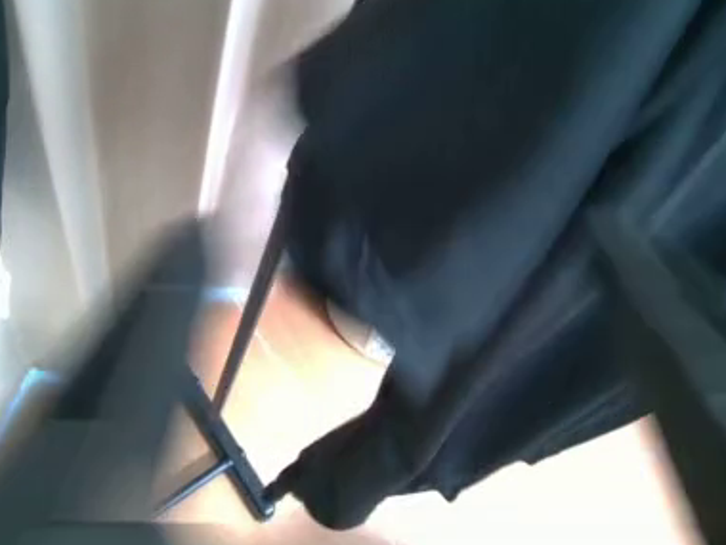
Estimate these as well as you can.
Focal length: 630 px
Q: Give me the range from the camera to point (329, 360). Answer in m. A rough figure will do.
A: Looks like 1.37 metres.
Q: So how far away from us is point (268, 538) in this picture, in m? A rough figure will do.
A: Close to 1.13 metres.
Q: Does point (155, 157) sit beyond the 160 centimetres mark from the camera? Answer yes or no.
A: No.
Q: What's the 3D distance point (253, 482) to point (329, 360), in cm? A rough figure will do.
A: Just about 32 centimetres.
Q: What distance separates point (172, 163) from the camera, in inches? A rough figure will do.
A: Estimated at 30 inches.
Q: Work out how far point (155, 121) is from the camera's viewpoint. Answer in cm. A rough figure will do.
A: Looks like 70 centimetres.
